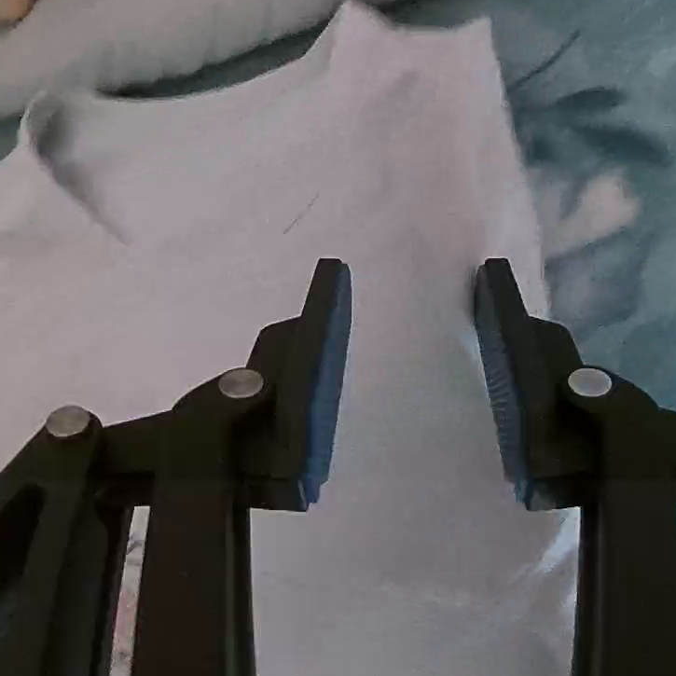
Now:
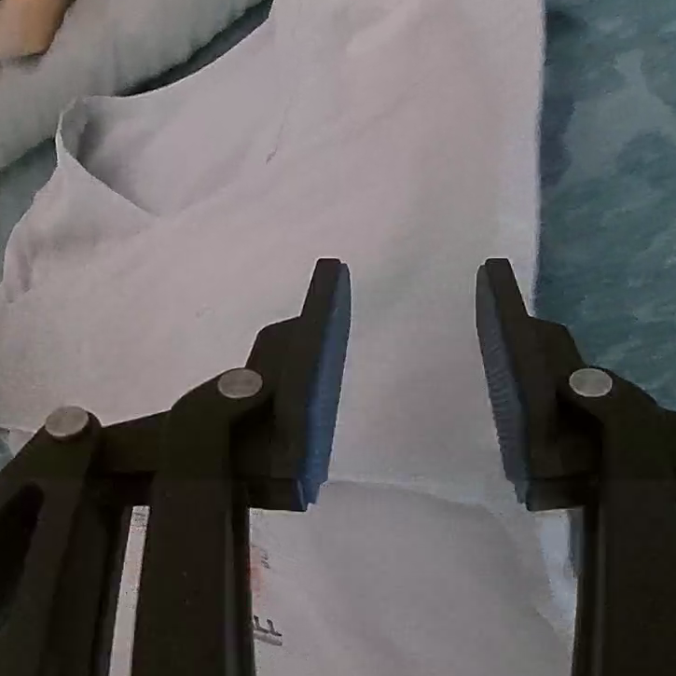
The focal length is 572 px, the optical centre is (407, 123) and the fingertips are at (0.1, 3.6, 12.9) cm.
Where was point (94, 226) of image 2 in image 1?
[47, 232]
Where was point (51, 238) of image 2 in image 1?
out of view
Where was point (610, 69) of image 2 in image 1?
out of view
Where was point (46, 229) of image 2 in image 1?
out of view
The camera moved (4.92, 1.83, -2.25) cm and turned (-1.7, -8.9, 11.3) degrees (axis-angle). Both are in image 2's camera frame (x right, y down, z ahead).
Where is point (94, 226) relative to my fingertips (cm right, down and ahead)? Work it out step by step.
In image 1: (47, 232)
Lens distortion: large, but it mostly cancels out here
Corrected for the turn = (47, 232) rotated by (1.7, 8.9, -11.3) degrees = (186, 261)
Shift in x = 186 − 94 = 92 px
Pixels from centre = 186 − 407 = -221 px
Depth = (focal length × move right − pixels from centre × move ahead) / shift = (572 × 4.92 − (-221) × (-2.25)) / 92 = (2814.24 − 497.25) / 92 = 2316.99 / 92 = 25.2 cm
Right of the camera ≈ -15.7 cm
Down from the camera ≈ 5.1 cm
Offset = (right, down, depth) − fingertips = (-15.7, 5.1, 25.2) − (0.1, 3.6, 12.9) = (-15.8, 1.5, 12.3) cm
Between the fingers? no
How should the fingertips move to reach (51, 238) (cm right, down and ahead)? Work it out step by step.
In image 1: out of view, so can't triangulate
Depth by eye ≈ 27.4 cm
Right of the camera ≈ -20.2 cm
Down from the camera ≈ 6.5 cm
Offset = (right, down, depth) − fingertips = (-20.2, 6.5, 27.4) − (0.1, 3.6, 12.9) = (-20.3, 2.9, 14.5) cm
Between the fingers? no
